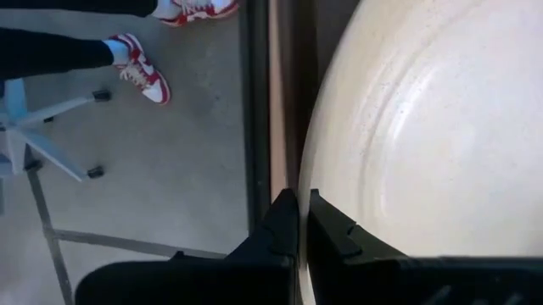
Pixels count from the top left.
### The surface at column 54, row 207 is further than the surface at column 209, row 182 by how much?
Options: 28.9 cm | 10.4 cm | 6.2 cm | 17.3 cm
28.9 cm

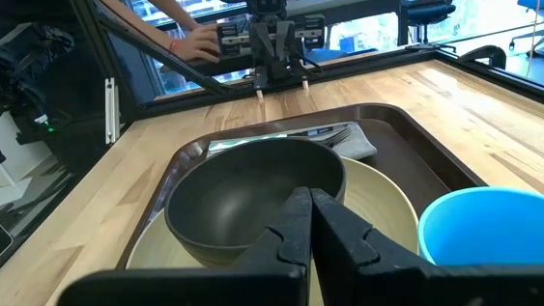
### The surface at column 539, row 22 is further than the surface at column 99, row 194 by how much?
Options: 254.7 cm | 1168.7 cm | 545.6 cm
254.7 cm

